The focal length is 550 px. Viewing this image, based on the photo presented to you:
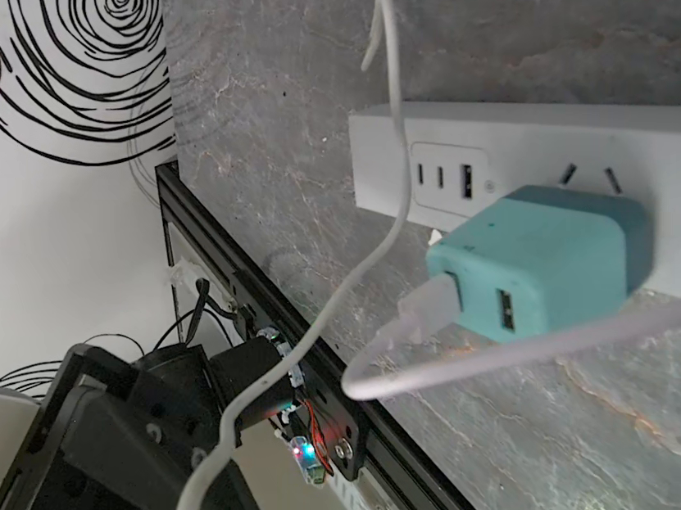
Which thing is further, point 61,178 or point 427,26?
point 61,178

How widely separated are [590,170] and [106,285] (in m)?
0.68

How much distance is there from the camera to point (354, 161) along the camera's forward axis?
34.5 cm

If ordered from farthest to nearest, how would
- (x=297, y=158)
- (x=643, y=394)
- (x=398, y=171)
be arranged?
(x=297, y=158) → (x=398, y=171) → (x=643, y=394)

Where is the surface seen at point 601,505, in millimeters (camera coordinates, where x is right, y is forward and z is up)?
(116, 273, -108)

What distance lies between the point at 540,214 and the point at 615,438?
4.38 inches

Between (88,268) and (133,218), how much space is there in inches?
3.61

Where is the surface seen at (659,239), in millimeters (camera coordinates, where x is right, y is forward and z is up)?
(100, 199, 4)

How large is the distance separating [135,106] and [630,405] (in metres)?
0.62

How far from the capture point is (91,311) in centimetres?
75.1

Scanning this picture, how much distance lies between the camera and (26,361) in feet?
2.38

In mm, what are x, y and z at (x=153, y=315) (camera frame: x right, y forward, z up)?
(-289, 804, -87)

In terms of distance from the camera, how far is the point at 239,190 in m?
0.52

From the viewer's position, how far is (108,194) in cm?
69.9

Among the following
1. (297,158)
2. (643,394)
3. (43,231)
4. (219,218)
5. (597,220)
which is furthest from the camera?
(43,231)

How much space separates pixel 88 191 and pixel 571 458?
0.62 metres

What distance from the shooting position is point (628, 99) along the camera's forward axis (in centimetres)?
21.5

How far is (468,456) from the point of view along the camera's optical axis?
0.34 metres

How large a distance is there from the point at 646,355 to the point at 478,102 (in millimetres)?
117

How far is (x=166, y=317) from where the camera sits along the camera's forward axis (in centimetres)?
81.6

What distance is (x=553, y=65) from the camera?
23.4cm

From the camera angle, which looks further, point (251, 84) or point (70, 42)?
point (70, 42)

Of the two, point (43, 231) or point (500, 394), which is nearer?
point (500, 394)
